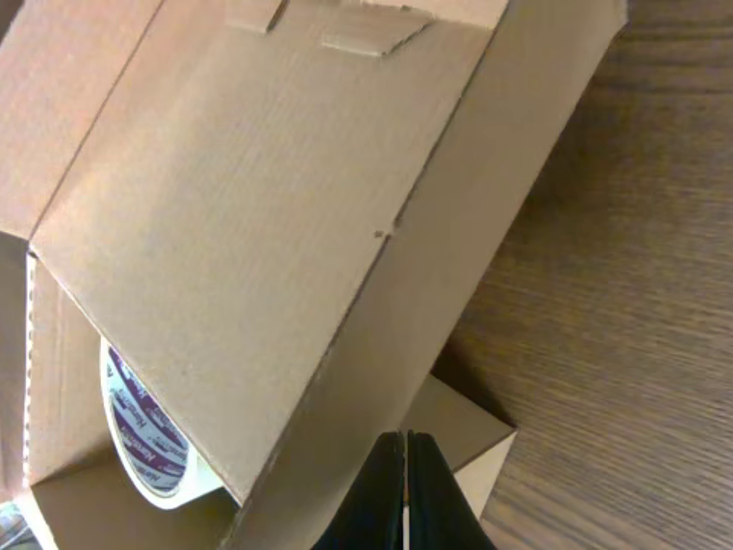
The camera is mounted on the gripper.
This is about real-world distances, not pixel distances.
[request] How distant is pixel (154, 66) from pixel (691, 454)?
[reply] 22.8 cm.
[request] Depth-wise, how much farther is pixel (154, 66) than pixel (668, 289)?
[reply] 5.7 cm.
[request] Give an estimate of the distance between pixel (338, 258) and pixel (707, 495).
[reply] 12.7 cm.
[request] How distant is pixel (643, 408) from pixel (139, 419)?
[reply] 20.5 cm.
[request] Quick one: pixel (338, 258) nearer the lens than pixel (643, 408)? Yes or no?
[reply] Yes.
